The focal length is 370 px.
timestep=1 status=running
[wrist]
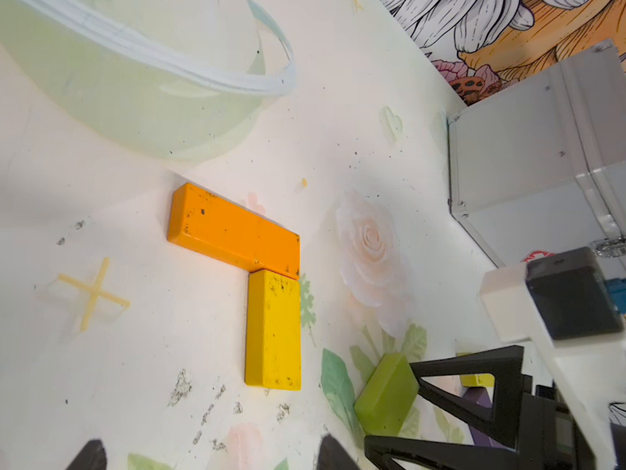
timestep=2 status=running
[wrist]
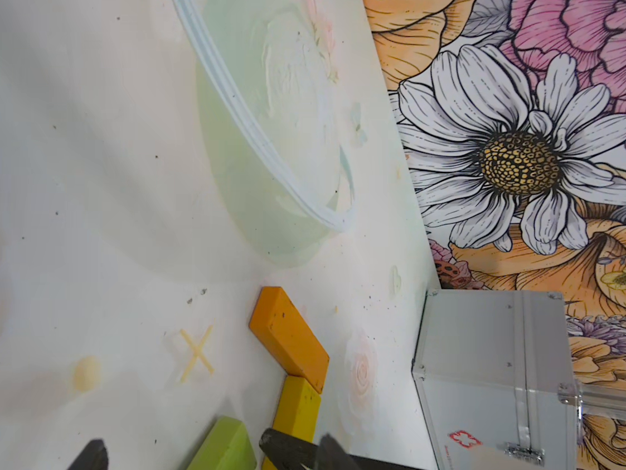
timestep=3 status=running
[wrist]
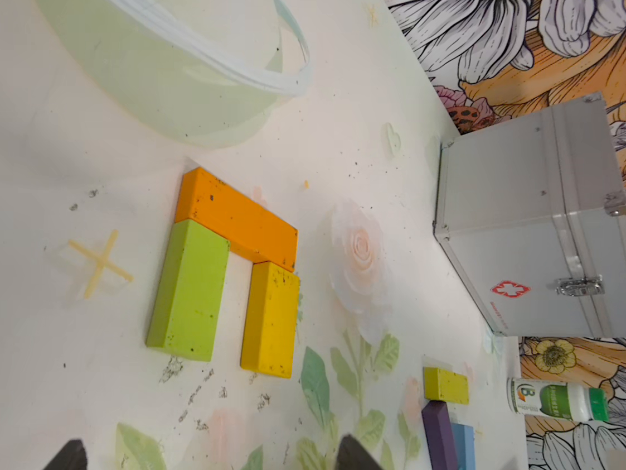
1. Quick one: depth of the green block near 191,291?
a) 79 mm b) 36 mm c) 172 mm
c) 172 mm
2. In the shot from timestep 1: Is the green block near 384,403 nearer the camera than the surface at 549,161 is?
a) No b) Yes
b) Yes
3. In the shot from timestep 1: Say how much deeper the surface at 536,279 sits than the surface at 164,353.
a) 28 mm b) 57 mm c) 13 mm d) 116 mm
b) 57 mm
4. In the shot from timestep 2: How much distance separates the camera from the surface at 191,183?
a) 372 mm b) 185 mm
b) 185 mm
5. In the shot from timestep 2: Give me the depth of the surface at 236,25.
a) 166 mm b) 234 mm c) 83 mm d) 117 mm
b) 234 mm
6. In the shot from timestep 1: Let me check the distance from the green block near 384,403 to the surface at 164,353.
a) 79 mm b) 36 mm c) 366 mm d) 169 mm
d) 169 mm
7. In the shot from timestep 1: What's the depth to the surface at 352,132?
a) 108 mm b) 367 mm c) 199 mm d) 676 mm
b) 367 mm
